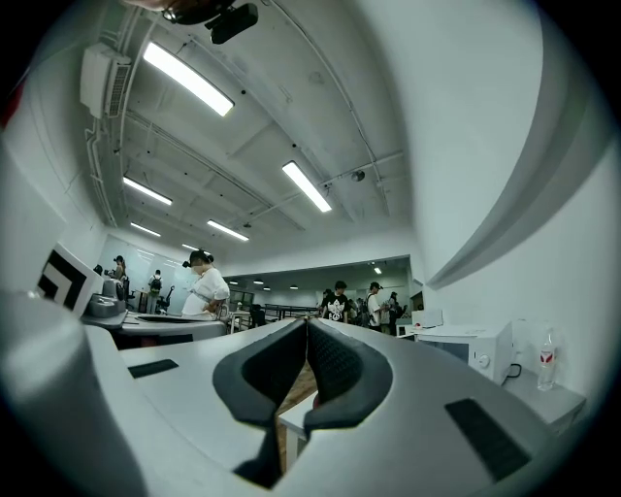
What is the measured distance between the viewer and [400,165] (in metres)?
1.838

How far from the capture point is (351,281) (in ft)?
17.320

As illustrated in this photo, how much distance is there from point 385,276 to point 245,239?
198.72 inches

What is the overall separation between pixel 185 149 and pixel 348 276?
227.44 inches

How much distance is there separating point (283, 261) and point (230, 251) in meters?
3.764

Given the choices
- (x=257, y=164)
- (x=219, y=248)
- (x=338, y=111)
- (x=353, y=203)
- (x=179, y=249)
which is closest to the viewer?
(x=338, y=111)

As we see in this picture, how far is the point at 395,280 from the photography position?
500.4 cm

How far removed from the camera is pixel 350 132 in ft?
5.450

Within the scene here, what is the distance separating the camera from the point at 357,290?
5130mm

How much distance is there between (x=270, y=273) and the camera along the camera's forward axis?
467.1cm

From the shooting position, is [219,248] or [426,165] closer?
[426,165]

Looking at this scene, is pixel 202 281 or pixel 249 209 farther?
pixel 249 209

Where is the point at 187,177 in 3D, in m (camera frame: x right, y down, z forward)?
(-2.863, -1.623, 2.709)

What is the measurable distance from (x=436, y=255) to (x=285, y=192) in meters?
2.835

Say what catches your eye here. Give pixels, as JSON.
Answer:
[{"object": "microwave", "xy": [468, 350]}]

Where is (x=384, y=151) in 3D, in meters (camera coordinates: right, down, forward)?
(1.052, -1.309, 1.717)

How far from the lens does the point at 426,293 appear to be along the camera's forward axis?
217.0 centimetres

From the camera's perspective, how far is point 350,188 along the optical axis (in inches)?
102.12
